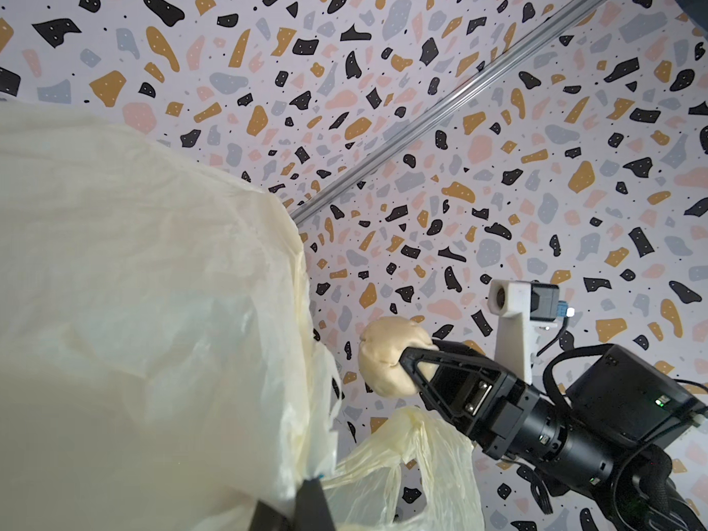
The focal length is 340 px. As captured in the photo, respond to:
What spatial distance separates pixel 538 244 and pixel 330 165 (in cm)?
49.6

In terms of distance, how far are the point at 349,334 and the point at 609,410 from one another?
0.622 m

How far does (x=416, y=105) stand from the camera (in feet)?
2.769

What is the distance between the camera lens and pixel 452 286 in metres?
0.853

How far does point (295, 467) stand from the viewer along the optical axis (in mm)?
82

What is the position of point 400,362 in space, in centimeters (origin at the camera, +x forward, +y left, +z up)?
(31.3, -3.9, -8.2)

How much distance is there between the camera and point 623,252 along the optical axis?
0.789m

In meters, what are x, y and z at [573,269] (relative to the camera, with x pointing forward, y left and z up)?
(0.803, -0.447, -0.010)

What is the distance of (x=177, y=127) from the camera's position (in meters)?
0.548

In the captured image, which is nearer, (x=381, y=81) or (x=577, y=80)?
(x=381, y=81)

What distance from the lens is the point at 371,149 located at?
2.951 ft

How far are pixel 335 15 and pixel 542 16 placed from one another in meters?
0.510

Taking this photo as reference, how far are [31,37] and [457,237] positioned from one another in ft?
2.689

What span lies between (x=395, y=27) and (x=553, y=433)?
2.018 feet

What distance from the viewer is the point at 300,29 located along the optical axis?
537 mm

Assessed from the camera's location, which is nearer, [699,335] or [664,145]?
[699,335]

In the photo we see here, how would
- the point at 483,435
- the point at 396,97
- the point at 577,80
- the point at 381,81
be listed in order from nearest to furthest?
the point at 483,435, the point at 381,81, the point at 396,97, the point at 577,80

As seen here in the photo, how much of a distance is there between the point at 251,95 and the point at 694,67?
33.33 inches

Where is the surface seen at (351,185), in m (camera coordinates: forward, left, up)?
(0.940, 0.016, 0.198)

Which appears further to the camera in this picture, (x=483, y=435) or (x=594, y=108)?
(x=594, y=108)

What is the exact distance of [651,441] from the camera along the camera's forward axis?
1.030 feet

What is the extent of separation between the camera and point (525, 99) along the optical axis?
86.0cm

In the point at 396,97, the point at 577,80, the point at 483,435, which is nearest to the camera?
the point at 483,435
